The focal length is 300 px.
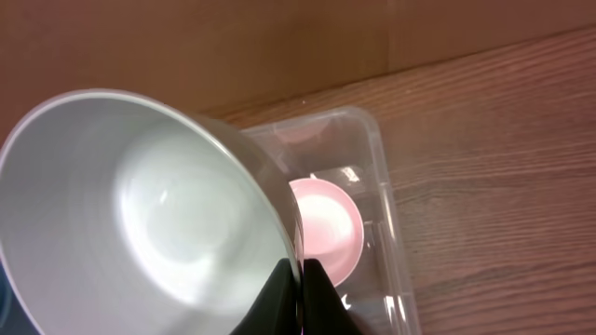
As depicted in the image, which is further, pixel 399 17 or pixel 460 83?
pixel 460 83

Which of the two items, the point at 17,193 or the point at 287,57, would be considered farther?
the point at 287,57

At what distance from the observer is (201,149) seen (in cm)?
11.6

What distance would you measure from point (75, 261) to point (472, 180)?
367mm

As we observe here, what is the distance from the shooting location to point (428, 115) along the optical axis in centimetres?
37.5

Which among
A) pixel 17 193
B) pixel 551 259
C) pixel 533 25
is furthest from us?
pixel 533 25

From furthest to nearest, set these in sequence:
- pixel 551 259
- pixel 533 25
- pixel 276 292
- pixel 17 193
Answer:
1. pixel 533 25
2. pixel 551 259
3. pixel 17 193
4. pixel 276 292

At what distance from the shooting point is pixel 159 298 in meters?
0.129

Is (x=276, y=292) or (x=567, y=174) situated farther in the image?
(x=567, y=174)

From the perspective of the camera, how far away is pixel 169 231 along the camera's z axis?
130 mm

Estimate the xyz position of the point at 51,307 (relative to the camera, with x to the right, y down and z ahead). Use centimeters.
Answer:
(-8.6, 5.0, 10.6)

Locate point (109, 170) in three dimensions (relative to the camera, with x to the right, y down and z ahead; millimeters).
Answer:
(-75, 2, 122)

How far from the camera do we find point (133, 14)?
0.870 feet

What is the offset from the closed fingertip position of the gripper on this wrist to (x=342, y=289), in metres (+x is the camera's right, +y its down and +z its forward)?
(0.054, 0.107, 0.252)

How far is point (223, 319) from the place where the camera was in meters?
0.126

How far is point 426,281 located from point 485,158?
15.6 centimetres

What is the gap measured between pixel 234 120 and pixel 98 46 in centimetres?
19.2

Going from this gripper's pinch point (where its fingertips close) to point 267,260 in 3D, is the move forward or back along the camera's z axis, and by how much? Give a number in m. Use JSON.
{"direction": "forward", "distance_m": 0.031}

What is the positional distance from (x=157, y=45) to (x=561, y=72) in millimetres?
450

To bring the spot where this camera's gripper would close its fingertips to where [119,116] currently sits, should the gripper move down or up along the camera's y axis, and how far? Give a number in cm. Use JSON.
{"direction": "up", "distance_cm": 5.3}

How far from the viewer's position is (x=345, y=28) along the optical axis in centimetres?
31.1

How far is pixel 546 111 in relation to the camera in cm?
34.1

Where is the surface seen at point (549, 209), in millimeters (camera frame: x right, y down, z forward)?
(269, 46, 316)

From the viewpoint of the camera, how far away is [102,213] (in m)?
0.125

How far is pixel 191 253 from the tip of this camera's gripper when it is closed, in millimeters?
58

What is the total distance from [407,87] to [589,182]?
0.216 m
